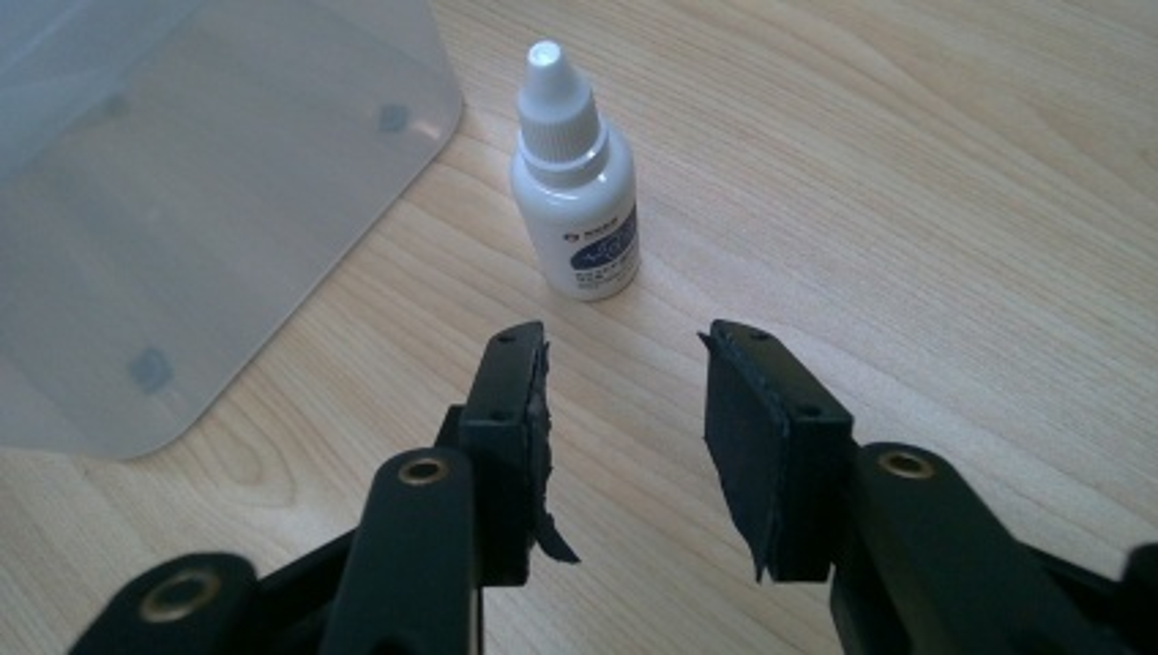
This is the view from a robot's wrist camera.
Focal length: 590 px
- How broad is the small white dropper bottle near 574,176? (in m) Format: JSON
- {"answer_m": 0.029}
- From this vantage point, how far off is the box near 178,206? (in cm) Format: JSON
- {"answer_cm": 14.0}
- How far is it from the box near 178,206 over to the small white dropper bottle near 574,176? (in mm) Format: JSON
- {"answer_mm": 95}
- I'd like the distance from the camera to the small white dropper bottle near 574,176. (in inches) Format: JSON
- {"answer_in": 5.2}
